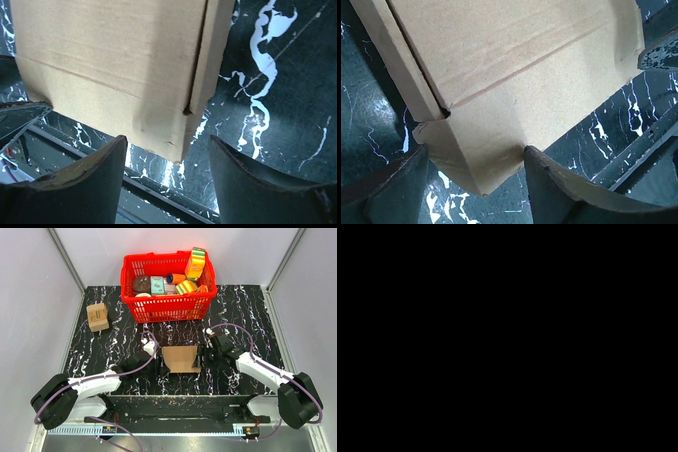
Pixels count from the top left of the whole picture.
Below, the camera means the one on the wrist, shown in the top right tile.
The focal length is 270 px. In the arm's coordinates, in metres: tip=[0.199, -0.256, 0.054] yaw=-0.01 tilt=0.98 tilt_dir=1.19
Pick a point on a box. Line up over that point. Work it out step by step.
Box: at (484, 73)
Going straight down, the gripper lands at: (475, 150)
Error right in the picture ≈ -0.004 m
Error up in the picture ≈ 0.040 m
Picture right, in the arm's axes = (cos(yaw), sin(yaw)) = (cos(-0.01), sin(-0.01)) = (1.000, -0.010)
Picture up, in the arm's axes = (-sin(yaw), cos(yaw)) = (0.010, 1.000)
Move = error right * picture right + error up * picture up = -0.004 * (1.000, -0.010) + 0.040 * (0.010, 1.000) = (-0.004, 0.040) m
Target = tip + move = (0.199, -0.256) + (-0.004, 0.040) = (0.195, -0.216) m
Length of the move = sqrt((-0.004)^2 + 0.040^2) = 0.040 m
Lined up to begin with (within 0.02 m)? 0.040 >= 0.02, so no
